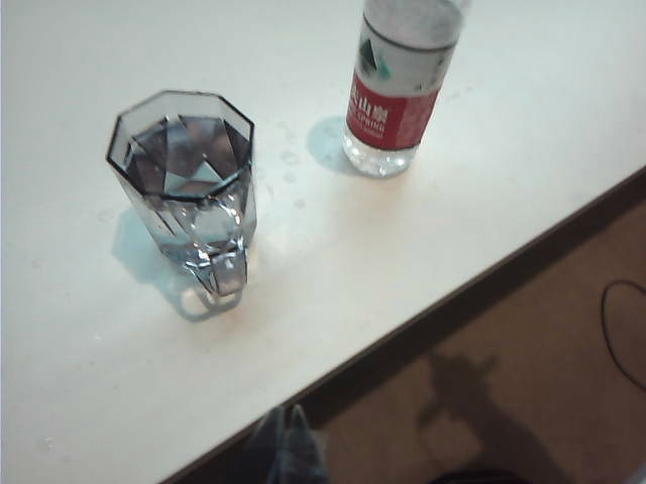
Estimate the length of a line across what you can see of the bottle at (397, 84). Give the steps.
Real span ≈ 6.1 cm
Edge pixels: (353, 77), (438, 91)
Apparent span = √((438 - 353)² + (91 - 77)²) = 86 px
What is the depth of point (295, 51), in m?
0.467
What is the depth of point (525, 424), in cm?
111.0
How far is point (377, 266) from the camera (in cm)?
35.0
